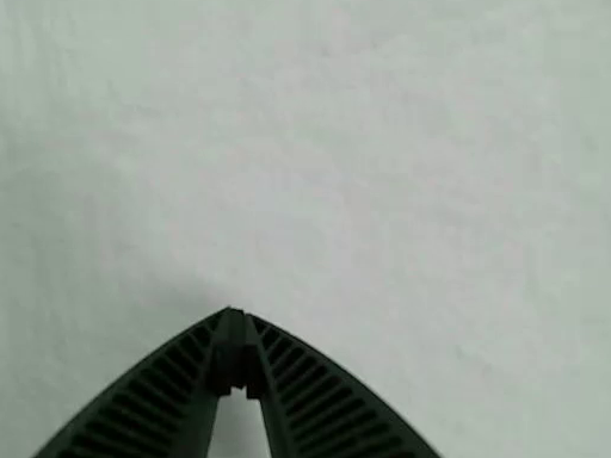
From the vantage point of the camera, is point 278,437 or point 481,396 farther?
point 481,396

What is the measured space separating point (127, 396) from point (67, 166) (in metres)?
0.100

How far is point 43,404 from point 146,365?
0.255 ft

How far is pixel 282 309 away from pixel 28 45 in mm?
124

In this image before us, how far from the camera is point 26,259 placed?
0.167m

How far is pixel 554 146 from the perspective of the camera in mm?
139

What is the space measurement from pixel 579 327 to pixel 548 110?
0.054 meters

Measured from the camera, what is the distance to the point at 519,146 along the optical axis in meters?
0.141

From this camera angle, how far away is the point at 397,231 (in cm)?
14.4

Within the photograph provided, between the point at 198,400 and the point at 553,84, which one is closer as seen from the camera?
the point at 198,400

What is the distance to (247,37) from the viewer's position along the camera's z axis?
0.530 feet

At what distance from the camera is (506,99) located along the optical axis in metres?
0.143

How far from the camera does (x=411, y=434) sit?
0.088 m

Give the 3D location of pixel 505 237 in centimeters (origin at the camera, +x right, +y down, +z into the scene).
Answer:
(5.0, 0.2, 13.8)

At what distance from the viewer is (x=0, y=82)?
0.179 m

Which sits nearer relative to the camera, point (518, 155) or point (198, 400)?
point (198, 400)

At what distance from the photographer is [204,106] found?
0.161m

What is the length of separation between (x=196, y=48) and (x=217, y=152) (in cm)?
3.4

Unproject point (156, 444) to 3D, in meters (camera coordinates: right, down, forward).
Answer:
(-0.024, 0.035, 0.085)

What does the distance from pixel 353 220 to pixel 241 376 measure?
0.173ft

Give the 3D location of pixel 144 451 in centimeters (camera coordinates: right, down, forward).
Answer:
(-2.6, 3.6, 8.5)
